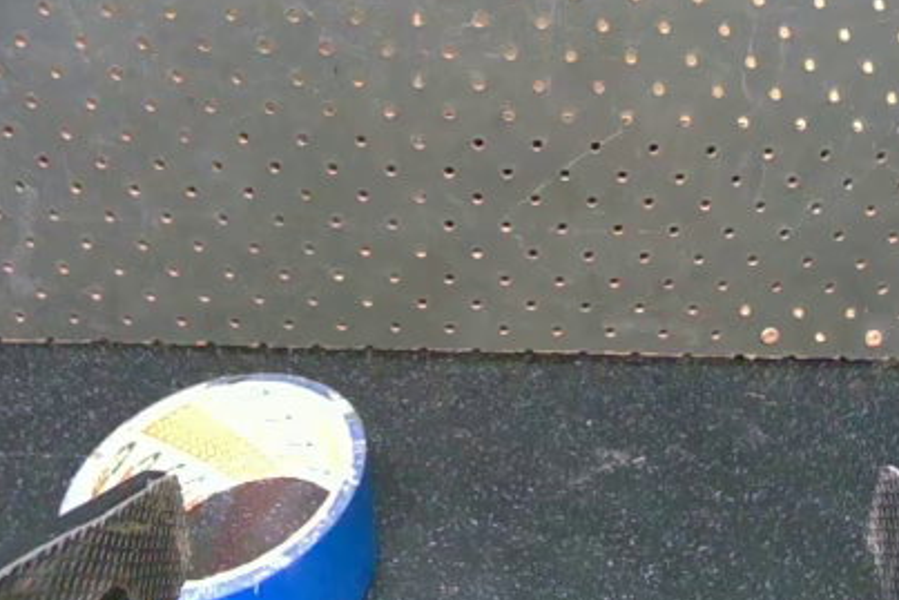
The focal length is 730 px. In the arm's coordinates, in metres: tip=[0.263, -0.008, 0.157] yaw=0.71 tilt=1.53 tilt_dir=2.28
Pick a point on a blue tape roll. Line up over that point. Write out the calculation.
Blue tape roll: at (244, 496)
Going straight down, the gripper lands: below the picture
Error right in the picture ≈ -0.106 m
Error up in the picture ≈ 0.122 m
Picture right, in the arm's axes = (cos(yaw), sin(yaw)) = (cos(0.71), sin(0.71)) = (0.758, 0.652)
Picture up, in the arm's axes = (-sin(yaw), cos(yaw)) = (-0.652, 0.758)
Move = error right × picture right + error up × picture up = -0.106 × (0.758, 0.652) + 0.122 × (-0.652, 0.758) = (-0.160, 0.023) m
Target = tip + move = (0.263, -0.008) + (-0.160, 0.023) = (0.103, 0.015) m
Distance to move = √((-0.160)² + 0.023²) = 0.162 m
Lined up before moving (within 0.02 m)? 0.162 ≥ 0.02, so no
